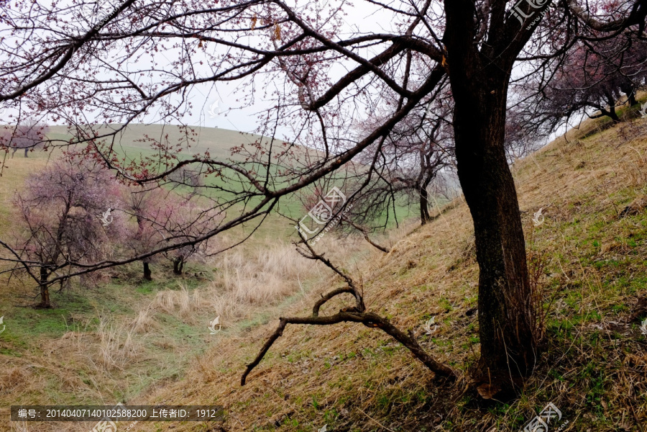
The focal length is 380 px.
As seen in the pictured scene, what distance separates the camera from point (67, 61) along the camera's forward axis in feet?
8.25

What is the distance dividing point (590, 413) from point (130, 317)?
950 cm

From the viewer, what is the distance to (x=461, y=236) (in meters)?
6.85

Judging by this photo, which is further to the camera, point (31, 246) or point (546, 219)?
point (31, 246)

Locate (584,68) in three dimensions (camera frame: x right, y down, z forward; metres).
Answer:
(2.51, -1.42, 3.64)

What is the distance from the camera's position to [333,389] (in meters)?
3.51

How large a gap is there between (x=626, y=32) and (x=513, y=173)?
9213 millimetres

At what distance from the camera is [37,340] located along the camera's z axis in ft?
24.0

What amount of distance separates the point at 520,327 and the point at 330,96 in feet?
8.13

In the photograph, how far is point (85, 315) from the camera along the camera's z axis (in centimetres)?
876

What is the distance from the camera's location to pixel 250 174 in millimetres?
3131

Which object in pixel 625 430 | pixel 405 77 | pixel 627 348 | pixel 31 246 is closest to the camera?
pixel 625 430

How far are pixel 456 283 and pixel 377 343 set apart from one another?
52.4 inches

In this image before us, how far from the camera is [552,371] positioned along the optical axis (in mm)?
2332

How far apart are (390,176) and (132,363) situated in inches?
248

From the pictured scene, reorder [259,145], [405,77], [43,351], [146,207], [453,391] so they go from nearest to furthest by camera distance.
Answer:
[453,391] < [259,145] < [405,77] < [43,351] < [146,207]

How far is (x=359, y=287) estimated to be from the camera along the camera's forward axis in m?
6.96

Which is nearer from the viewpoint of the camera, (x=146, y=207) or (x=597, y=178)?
(x=597, y=178)

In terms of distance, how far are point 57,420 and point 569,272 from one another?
7051 millimetres

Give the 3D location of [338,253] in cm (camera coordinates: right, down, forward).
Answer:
(60, 148, 1479)

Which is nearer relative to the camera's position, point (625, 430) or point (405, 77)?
point (625, 430)

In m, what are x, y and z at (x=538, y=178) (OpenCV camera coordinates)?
(5.35, -0.94, 9.43)

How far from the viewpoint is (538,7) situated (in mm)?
2203
